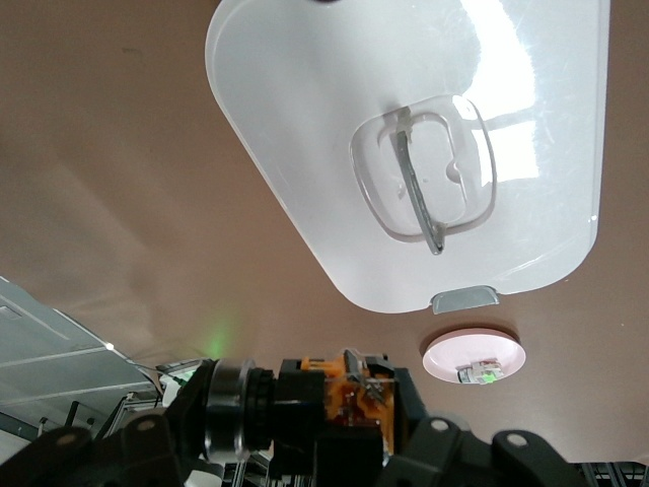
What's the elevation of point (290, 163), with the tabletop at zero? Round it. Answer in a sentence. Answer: Its height is 0.15 m.
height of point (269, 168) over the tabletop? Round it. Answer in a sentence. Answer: Its height is 0.15 m.
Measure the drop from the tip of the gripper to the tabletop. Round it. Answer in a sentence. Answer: The drop is 0.33 m.
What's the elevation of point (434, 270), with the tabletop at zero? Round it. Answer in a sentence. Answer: It's 0.15 m up.
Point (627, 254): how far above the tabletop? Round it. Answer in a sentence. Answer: It's 0.00 m up.
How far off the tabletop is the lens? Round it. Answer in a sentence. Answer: It's 0.40 m up.
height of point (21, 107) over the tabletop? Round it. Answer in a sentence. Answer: Its height is 0.00 m.
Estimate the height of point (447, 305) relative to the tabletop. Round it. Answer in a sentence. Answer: Its height is 0.15 m.
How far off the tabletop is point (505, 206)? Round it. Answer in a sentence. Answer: Its height is 0.15 m.
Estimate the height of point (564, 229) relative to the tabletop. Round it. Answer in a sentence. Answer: It's 0.15 m up.
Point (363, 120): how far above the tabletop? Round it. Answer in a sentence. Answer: Its height is 0.15 m.
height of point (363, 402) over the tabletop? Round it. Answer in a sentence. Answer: It's 0.35 m up.
